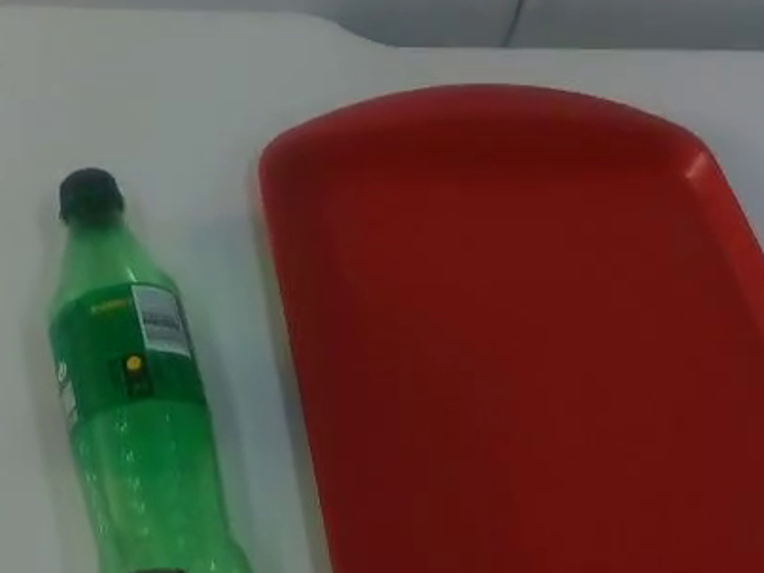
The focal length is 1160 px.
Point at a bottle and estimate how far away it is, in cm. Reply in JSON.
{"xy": [131, 390], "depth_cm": 46.7}
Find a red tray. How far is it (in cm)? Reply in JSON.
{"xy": [560, 381], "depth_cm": 55.8}
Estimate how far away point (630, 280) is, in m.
0.600
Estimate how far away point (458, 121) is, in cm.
61.8
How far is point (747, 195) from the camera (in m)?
0.648
